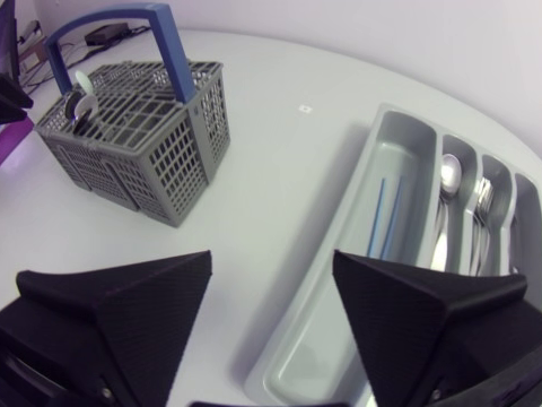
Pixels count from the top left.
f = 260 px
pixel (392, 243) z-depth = 9.7in
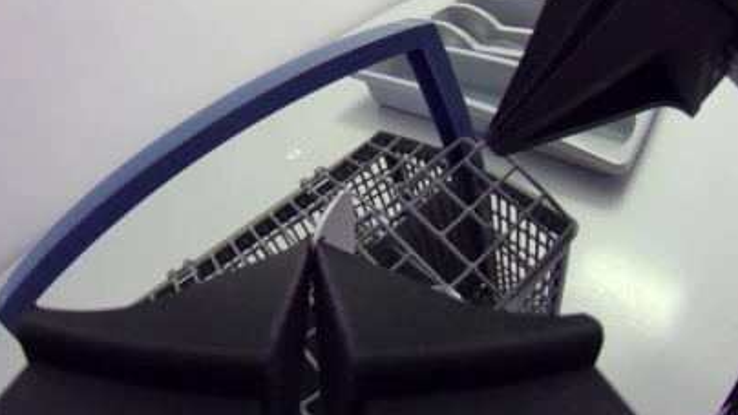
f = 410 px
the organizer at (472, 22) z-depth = 21.8in
